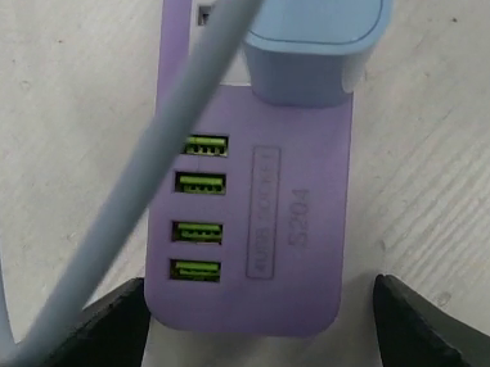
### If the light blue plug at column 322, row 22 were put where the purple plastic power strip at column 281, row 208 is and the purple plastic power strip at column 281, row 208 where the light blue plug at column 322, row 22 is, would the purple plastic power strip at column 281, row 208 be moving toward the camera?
Yes

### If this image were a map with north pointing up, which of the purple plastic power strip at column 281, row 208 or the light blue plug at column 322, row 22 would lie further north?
The light blue plug

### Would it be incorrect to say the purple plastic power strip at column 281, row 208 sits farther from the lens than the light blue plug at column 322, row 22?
No

